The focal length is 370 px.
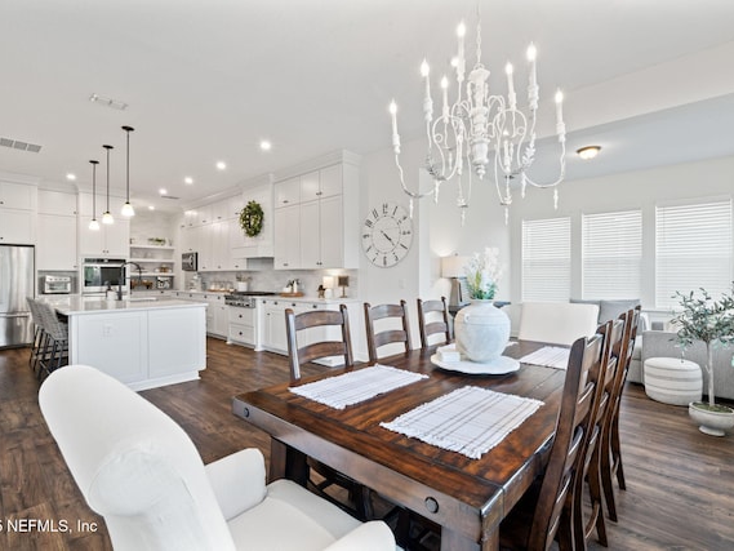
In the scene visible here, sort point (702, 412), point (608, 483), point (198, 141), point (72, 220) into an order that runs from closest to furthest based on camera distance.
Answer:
point (608, 483) → point (702, 412) → point (198, 141) → point (72, 220)

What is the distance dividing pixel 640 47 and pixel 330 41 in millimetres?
2168

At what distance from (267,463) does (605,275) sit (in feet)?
19.2

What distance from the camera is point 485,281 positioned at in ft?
6.15

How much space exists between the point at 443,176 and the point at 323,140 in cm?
265

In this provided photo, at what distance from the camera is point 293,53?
8.80 ft

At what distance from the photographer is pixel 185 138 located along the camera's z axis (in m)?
4.38

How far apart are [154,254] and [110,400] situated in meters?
9.33

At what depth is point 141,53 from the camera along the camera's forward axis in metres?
2.67

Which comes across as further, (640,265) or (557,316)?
(640,265)

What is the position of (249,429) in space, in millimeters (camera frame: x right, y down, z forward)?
(-902, 1183, 2869)

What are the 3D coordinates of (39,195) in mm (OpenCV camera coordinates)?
(-5576, -1362, 6353)

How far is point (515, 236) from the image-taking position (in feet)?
22.8

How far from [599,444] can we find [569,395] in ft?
3.19

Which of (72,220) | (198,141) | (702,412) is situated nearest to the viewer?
(702,412)

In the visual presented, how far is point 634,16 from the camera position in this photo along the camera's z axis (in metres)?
2.30

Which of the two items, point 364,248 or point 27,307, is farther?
point 27,307

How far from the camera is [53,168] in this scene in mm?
5558

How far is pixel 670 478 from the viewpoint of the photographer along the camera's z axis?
2173 mm

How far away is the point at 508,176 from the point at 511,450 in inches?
67.3

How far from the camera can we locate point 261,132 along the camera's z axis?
4214 millimetres

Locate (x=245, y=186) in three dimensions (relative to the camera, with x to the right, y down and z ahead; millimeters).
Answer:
(-2113, -1554, 6505)

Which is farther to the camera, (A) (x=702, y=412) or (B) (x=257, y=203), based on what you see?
(B) (x=257, y=203)
